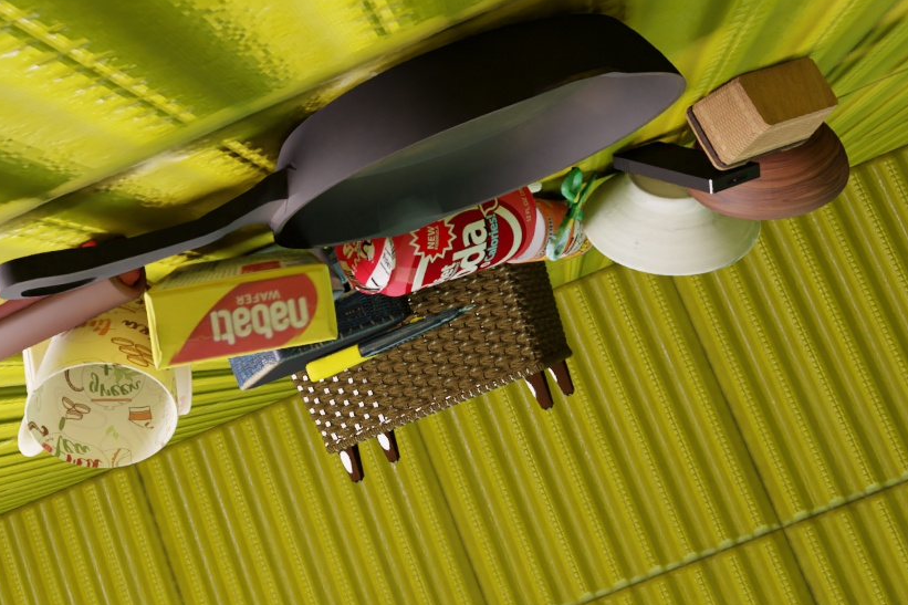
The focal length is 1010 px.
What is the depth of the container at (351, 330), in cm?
100.6
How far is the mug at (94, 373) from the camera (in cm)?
60.2
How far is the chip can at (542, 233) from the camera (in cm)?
103.9
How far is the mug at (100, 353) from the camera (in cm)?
72.9
